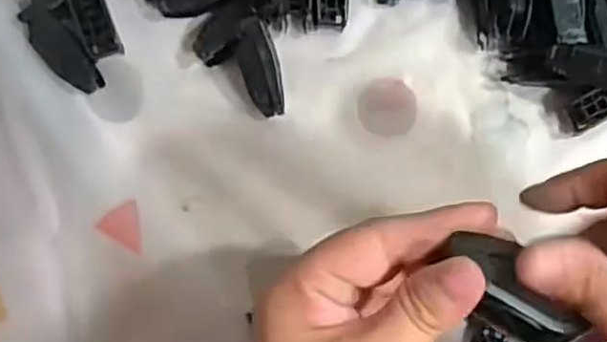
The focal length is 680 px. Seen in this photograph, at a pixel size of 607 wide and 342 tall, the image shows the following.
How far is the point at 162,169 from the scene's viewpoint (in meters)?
0.355

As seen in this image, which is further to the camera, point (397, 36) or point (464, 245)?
point (397, 36)

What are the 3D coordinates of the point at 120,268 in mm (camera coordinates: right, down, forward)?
(-88, 48, 347)

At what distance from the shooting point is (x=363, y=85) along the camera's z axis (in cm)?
35.7

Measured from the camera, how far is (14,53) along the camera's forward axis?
358mm

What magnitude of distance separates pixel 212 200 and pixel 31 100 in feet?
0.329

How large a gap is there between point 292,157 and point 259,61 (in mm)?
51

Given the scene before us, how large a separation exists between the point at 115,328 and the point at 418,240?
0.184 m

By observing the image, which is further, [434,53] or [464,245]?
[434,53]

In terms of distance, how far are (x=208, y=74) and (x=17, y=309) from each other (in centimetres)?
14.8

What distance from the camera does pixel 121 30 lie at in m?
0.365

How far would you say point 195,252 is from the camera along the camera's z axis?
0.347 m

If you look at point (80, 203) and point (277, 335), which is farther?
point (80, 203)

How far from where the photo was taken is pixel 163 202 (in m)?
0.353

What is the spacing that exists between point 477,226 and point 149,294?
184 mm

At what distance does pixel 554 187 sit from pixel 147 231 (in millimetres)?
202

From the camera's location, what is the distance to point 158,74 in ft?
1.191

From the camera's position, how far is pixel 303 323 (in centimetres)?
22.0

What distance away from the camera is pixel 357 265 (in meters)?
0.226

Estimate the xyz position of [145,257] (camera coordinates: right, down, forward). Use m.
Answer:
(-0.076, 0.042, 0.346)

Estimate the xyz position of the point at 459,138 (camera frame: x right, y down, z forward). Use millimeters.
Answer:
(82, -17, 350)
